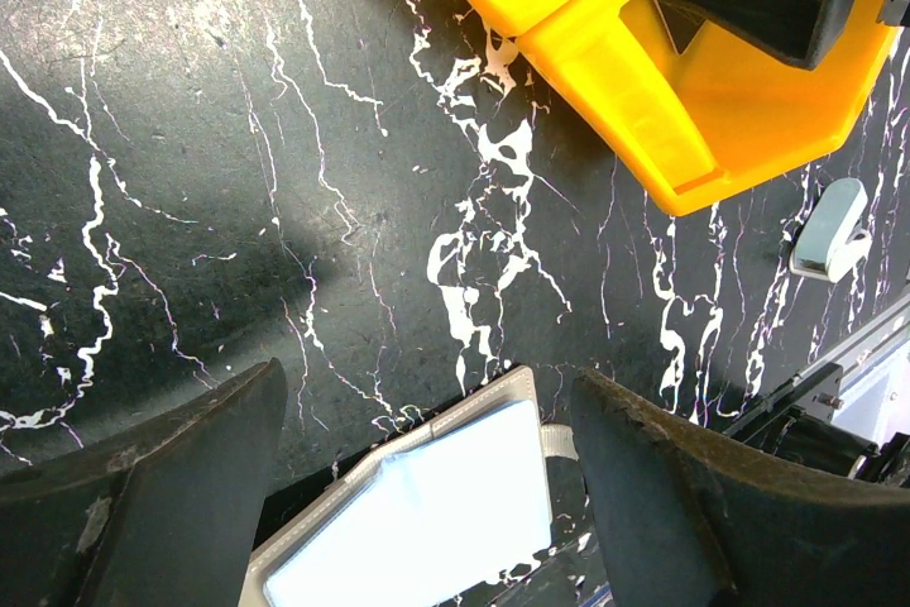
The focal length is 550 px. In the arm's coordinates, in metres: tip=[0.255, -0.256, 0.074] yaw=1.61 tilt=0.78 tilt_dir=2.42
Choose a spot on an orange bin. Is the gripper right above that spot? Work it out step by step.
Orange bin: at (710, 116)
Going straight down, the gripper lands at: (331, 313)
Error right in the picture ~ 0.168 m
Error up in the picture ~ 0.066 m
Picture right, in the arm's axes = (cos(yaw), sin(yaw)) = (cos(1.61), sin(1.61)) = (-0.039, 0.999)
Picture up, in the arm's axes = (-sin(yaw), cos(yaw)) = (-0.999, -0.039)
Move = error right * picture right + error up * picture up = 0.168 * (-0.039, 0.999) + 0.066 * (-0.999, -0.039) = (-0.072, 0.165) m
New position = tip + move = (0.255, -0.256) + (-0.072, 0.165) = (0.183, -0.091) m
Length of the move = sqrt((-0.072)**2 + 0.165**2) = 0.180 m
Lined up (within 0.02 m)? 0.180 >= 0.02, so no
